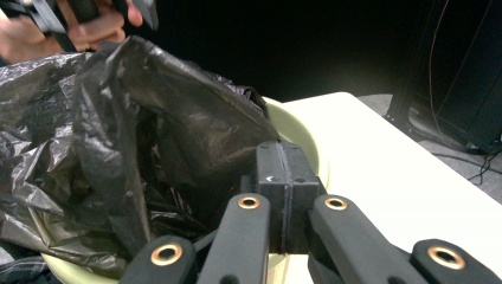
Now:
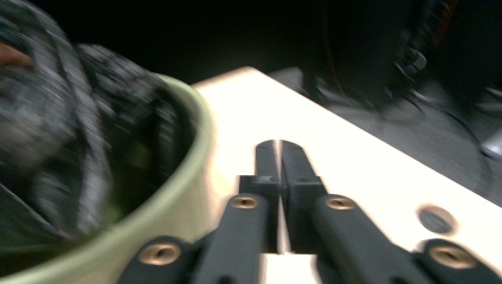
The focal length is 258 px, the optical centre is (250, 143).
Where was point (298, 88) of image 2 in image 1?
[386, 115]
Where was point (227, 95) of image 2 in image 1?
[316, 116]
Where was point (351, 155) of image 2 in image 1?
[455, 214]
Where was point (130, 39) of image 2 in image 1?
[230, 46]
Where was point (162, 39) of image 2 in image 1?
[258, 49]
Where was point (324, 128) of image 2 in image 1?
[424, 174]
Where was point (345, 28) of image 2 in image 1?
[458, 58]
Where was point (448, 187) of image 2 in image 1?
out of view
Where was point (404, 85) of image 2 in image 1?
out of view
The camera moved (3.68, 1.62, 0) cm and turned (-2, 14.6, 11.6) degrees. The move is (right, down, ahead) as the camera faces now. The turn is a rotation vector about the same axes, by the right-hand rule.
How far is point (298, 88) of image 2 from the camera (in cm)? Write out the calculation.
In image 1: (386, 115)
Lens distortion: small
With the camera's turn undone = (386, 115) rotated by (2, -14.6, -11.6) degrees = (303, 90)
Shift in x = 303 - 298 = 5 px, too small to triangulate
Depth by eye ≈ 175.7 cm
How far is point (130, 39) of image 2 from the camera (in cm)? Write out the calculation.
In image 1: (230, 46)
Lens distortion: small
With the camera's turn undone = (230, 46) rotated by (2, -14.6, -11.6) degrees = (138, 42)
Shift in x = 138 - 130 = 8 px, too small to triangulate
Depth by eye ≈ 106.3 cm
